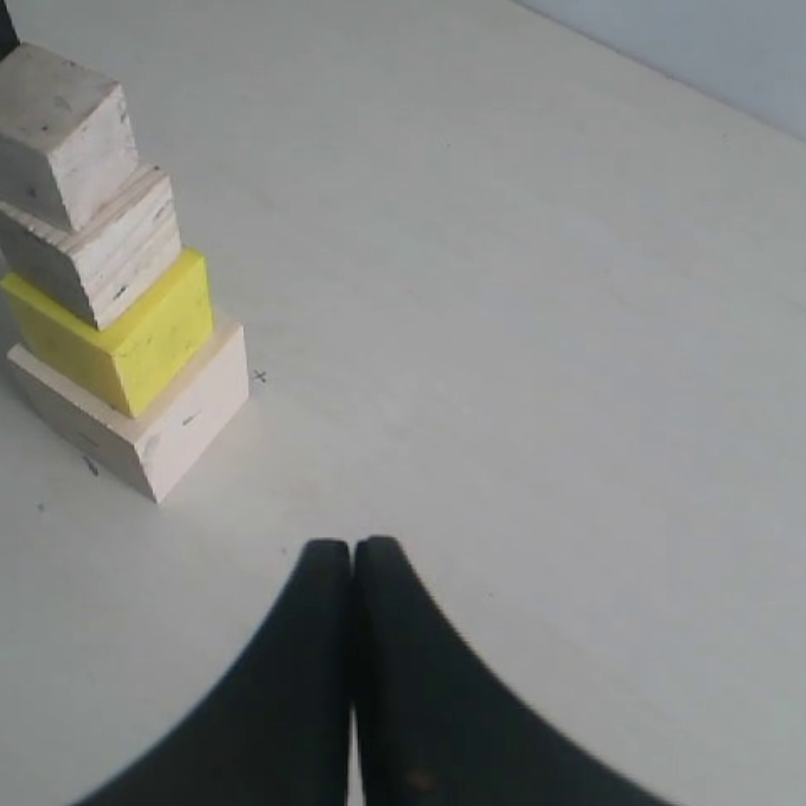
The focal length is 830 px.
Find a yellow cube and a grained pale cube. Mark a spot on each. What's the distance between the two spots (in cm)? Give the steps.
Yellow cube: pixel (126, 361), depth ≈ 34.6 cm
Grained pale cube: pixel (44, 126), depth ≈ 26.7 cm
Gap across the image ≈ 7.5 cm
Depth gap = 34.6 − 26.7 = 7.9 cm
Straight-line distance = √(gap across the image² + depth gap²) = √(7.5² + 7.9²) = 10.9 cm
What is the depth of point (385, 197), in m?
0.563
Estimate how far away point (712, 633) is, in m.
0.430
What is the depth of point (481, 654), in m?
0.419
